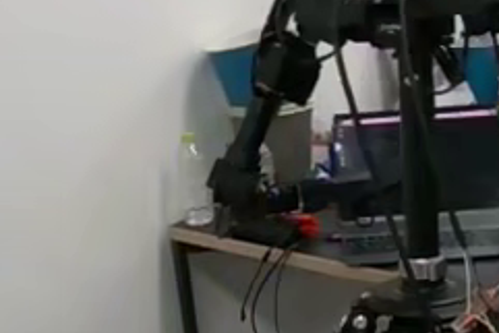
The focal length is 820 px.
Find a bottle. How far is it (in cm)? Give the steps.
Pixel: (191, 176)
Edges: (186, 133), (199, 225)
Size in pixels = √((199 - 186)² + (225 - 133)²) = 93 px
Actual size ≈ 21.2 cm
Distance = focal length · actual size / size in pixels = 820 · 21.2 / 93 = 186.9 cm
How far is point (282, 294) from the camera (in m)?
2.215
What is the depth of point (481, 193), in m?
1.755
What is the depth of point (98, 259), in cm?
172.6
